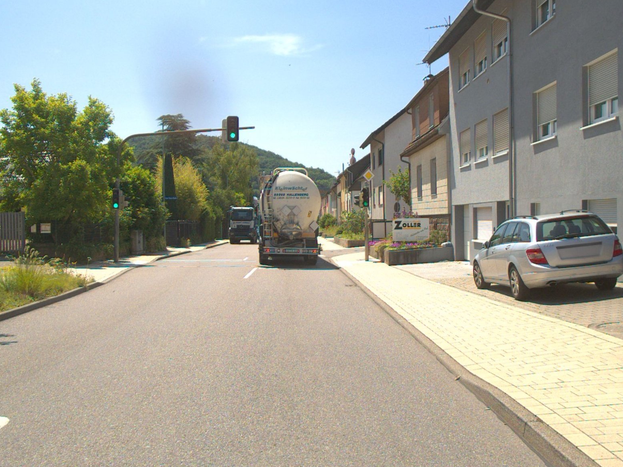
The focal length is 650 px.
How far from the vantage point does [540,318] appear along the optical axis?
9416mm

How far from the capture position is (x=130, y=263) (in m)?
28.7

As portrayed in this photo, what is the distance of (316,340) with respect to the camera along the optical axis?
29.6 feet

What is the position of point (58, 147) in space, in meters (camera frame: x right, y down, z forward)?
(-10.66, -3.43, 27.22)

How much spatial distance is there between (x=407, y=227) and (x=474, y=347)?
19.1 metres

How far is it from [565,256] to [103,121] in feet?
74.3

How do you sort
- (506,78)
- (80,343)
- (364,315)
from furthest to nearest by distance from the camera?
(506,78)
(364,315)
(80,343)

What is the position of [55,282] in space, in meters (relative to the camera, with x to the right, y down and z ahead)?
(-5.71, 1.05, 14.46)

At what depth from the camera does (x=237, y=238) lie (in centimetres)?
6411

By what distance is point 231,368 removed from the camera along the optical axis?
279 inches

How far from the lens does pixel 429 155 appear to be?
2988cm

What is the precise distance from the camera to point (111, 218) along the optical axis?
31418 millimetres

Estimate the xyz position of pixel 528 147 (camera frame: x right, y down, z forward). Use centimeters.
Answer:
(583, -220, 1748)

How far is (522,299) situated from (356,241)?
3341 cm

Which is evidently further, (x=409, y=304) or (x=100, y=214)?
(x=100, y=214)

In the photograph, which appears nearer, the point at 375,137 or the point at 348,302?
the point at 348,302

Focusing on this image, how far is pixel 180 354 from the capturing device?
7.93 metres

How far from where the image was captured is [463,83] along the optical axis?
24560mm

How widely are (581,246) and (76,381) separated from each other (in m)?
8.15

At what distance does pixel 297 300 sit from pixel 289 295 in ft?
3.65

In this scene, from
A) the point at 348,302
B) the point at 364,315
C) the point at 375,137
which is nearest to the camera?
the point at 364,315

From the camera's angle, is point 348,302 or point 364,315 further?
point 348,302

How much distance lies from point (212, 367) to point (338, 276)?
14354 mm
